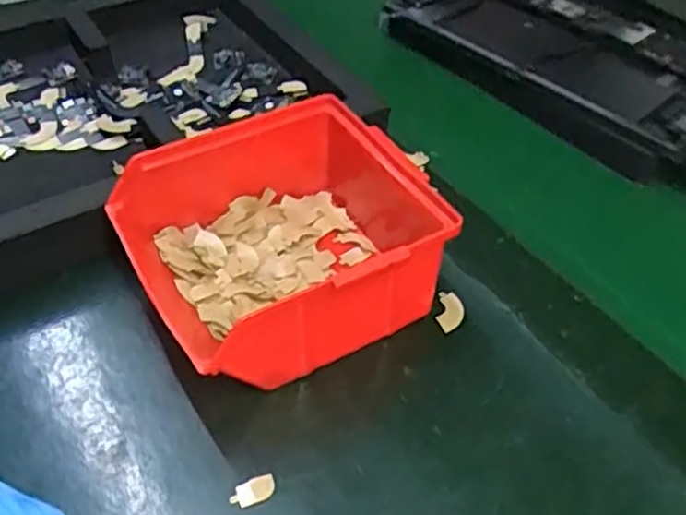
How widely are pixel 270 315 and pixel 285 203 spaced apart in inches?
5.14

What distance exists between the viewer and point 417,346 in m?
0.353

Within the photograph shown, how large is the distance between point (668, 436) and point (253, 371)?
0.189 metres

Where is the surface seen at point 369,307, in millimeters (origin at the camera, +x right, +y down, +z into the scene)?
(12, 22, 318)

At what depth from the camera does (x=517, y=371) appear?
345mm

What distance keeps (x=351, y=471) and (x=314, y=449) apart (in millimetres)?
20

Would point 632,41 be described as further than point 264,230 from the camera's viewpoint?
Yes

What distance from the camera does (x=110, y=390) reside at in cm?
32.7

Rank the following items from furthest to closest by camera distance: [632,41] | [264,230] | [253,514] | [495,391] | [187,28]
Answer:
[632,41], [187,28], [264,230], [495,391], [253,514]

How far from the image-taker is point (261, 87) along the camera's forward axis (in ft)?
1.539

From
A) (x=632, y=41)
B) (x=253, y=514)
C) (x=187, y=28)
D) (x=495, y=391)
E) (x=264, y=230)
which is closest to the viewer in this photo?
(x=253, y=514)

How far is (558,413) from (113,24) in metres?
0.410

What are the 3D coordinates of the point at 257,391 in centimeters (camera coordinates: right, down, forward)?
(-3.9, 6.2, 33.0)

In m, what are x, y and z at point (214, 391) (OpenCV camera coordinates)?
(-0.059, 0.062, 0.329)

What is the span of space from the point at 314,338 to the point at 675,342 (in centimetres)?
18.9

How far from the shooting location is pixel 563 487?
303 mm

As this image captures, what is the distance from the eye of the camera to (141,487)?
29.9cm

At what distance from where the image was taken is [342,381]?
1.118ft

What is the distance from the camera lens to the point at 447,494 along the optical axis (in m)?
0.297

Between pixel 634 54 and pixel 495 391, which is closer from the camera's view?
pixel 495 391

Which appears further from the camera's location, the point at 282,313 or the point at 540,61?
the point at 540,61

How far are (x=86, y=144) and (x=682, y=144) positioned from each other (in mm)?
371

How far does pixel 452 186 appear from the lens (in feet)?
1.476
